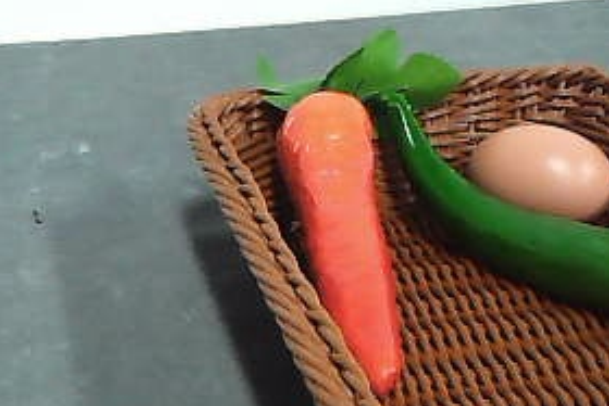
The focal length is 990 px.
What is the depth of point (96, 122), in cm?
58.8
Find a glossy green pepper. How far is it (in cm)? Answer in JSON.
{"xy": [555, 250], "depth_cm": 37.1}
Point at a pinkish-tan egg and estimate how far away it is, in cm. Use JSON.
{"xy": [542, 170], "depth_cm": 40.5}
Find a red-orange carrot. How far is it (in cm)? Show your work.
Location: (344, 229)
Endpoints: (307, 250), (385, 237)
Size in the image = √((385 − 307)² + (250 − 237)²) = 79 px
True size ≈ 2.9 cm
Distance from the camera = focal length × true size / size in the image = 990 × 2.9 / 79 = 36.3 cm
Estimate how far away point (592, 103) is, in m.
0.442
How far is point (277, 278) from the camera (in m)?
0.298
